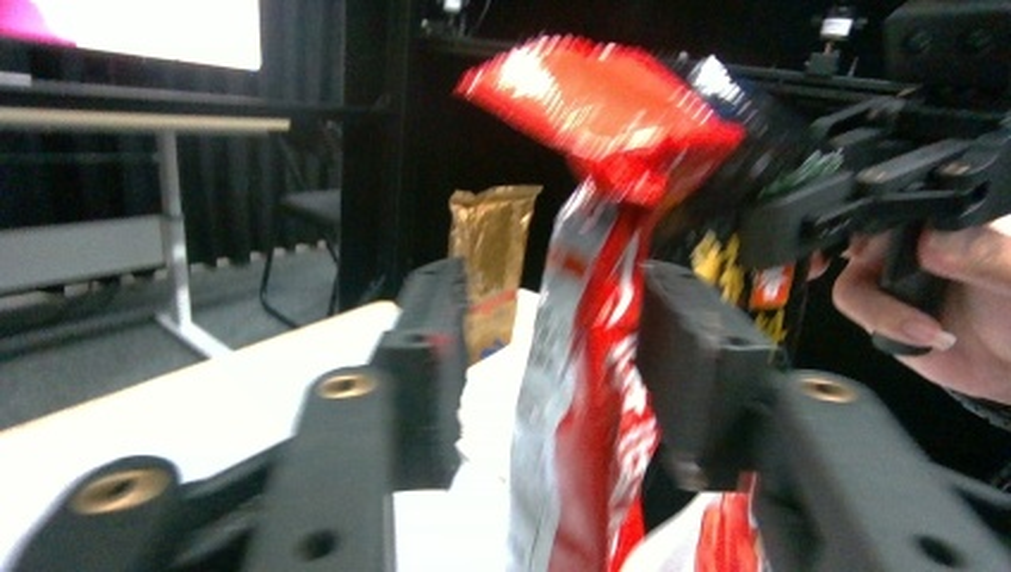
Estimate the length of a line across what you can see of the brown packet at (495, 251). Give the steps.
True span ≈ 13.4 cm
Edge pixels: (495, 187), (495, 349)
Apparent span = 349 − 187 = 162 px
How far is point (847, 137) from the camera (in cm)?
21.0
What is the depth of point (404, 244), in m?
1.54
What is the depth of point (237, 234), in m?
2.21
